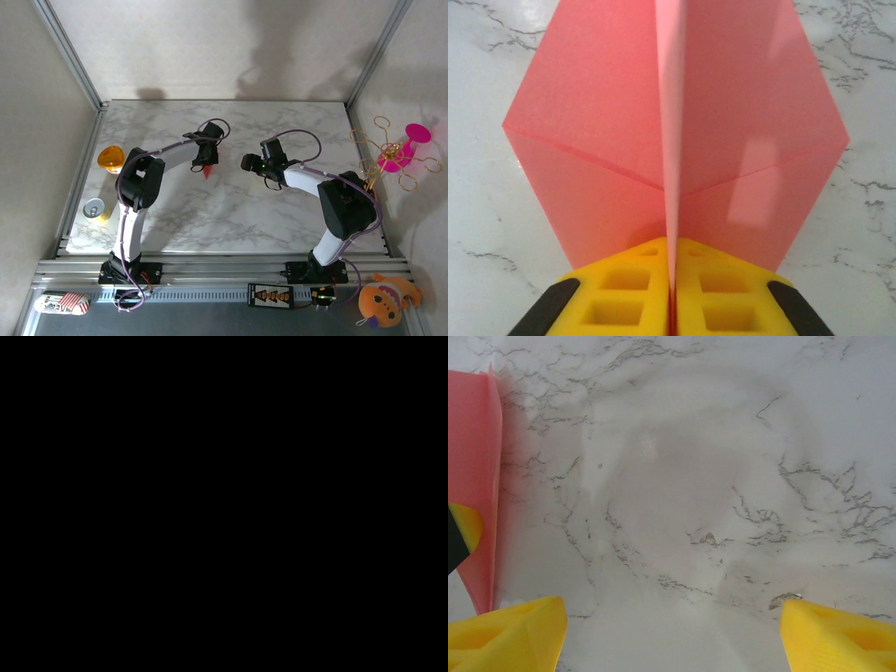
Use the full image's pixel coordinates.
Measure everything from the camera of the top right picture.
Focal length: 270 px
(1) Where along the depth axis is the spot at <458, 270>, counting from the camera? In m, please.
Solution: 0.101 m
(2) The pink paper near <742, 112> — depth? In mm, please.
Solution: 89 mm
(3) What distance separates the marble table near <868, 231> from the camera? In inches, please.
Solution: 4.0 in
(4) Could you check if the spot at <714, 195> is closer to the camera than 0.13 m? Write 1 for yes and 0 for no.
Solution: 1
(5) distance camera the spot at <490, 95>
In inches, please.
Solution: 3.7 in
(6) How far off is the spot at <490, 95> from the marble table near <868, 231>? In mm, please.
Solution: 145 mm
